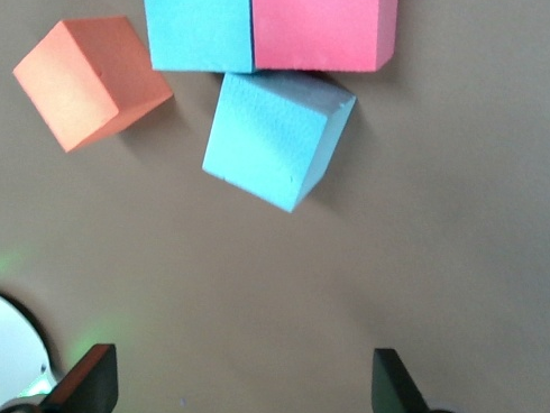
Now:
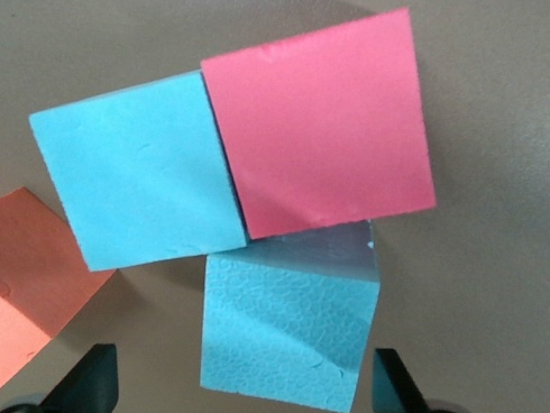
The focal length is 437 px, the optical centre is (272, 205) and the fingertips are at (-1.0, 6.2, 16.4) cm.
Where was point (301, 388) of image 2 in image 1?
[263, 184]
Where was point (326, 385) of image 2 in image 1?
[279, 185]
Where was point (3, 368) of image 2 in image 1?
[86, 127]
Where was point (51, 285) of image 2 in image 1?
[127, 82]
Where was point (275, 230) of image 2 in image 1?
[271, 64]
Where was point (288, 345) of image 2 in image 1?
[262, 149]
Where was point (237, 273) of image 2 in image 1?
[241, 89]
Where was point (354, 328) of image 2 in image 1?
[305, 146]
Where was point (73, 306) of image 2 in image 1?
[138, 103]
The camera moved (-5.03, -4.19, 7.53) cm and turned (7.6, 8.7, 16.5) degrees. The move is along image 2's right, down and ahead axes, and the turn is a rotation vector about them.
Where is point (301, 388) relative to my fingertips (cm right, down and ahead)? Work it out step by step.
In image 1: (263, 184)
Lens distortion: small
With the camera's turn undone = (263, 184) rotated by (-7.6, -8.7, -16.5) degrees = (199, 255)
Parallax in y = 255 - 388 = -133 px
Pixels from centre = 255 - 205 = 50 px
Depth = (focal length × move down - pixels from centre × move ahead) / parallax = (437 × (-4.19) - 50 × 7.53) / (-133) = (-1831.03 - 376.5) / (-133) = -2207.53 / (-133) = 16.6 cm
Right of the camera = (x - centre x) × depth / focal length = (301 - 272) × 16.6 / 437 = 1.1 cm
Down from the camera = (y - centre y) × depth / focal length = (388 - 205) × 16.6 / 437 = 7.0 cm
Offset = (right, down, depth) - fingertips = (1.1, 7.0, 16.6) - (-1.0, 6.2, 16.4) = (2.1, 0.8, 0.2) cm
Is that point where the fingertips would close? maybe
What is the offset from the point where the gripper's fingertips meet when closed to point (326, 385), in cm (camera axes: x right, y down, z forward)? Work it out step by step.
In image 1: (279, 185)
Lens distortion: small
With the camera's turn undone = (279, 185) rotated by (-7.6, -8.7, -16.5) degrees = (215, 251)
Parallax in y = 251 - 385 = -134 px
Pixels from centre = 251 - 205 = 46 px
Depth = (focal length × move down - pixels from centre × move ahead) / parallax = (437 × (-4.19) - 46 × 7.53) / (-134) = (-1831.03 - 346.38) / (-134) = -2177.41 / (-134) = 16.2 cm
Right of the camera = (x - centre x) × depth / focal length = (326 - 272) × 16.2 / 437 = 2.0 cm
Down from the camera = (y - centre y) × depth / focal length = (385 - 205) × 16.2 / 437 = 6.7 cm
Offset = (right, down, depth) - fingertips = (2.0, 6.7, 16.2) - (-1.0, 6.2, 16.4) = (3.0, 0.5, -0.2) cm
Is that point where the fingertips would close? maybe
